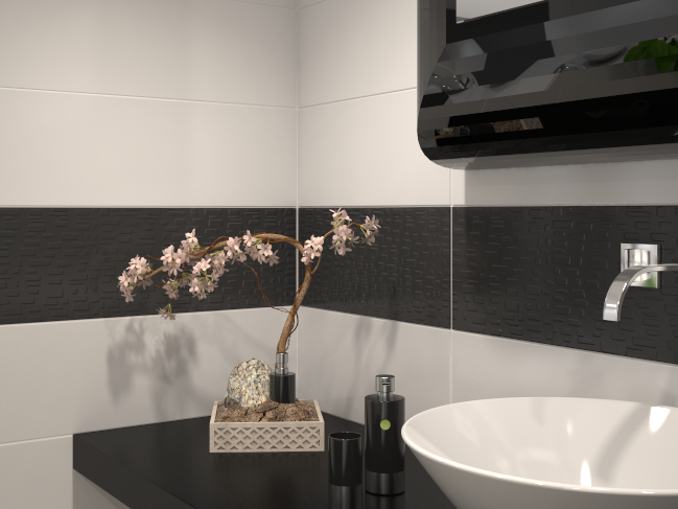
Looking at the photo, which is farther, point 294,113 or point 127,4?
point 294,113

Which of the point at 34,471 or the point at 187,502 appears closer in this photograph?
the point at 187,502

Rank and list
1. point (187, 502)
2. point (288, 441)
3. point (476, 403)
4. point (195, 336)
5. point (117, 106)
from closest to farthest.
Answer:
1. point (476, 403)
2. point (187, 502)
3. point (288, 441)
4. point (117, 106)
5. point (195, 336)

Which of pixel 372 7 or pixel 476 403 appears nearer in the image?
pixel 476 403

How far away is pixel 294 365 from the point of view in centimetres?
264

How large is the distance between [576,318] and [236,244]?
812 mm

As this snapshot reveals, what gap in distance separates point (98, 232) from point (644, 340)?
1306 millimetres

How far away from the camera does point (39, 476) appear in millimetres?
2228

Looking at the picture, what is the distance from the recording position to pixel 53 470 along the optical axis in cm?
225

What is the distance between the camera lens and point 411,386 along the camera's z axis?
88.1 inches

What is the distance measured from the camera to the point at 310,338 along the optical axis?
102 inches

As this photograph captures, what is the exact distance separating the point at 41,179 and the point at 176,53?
0.49 metres

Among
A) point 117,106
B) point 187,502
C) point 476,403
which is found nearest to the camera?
point 476,403

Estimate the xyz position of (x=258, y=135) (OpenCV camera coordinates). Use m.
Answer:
(-0.22, -0.33, 2.54)

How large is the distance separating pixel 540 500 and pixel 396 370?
1.11 metres

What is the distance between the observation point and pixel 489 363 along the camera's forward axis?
2.02 metres

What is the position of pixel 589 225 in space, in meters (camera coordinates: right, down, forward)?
(0.48, -0.06, 1.79)

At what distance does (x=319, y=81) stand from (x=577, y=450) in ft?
4.27

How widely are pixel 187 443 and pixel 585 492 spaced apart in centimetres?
125

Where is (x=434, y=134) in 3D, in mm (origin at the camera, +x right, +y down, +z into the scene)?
(189, -240, 1851)

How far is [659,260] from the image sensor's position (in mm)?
1659

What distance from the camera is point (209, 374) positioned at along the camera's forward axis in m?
2.48

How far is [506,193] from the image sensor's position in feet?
6.43
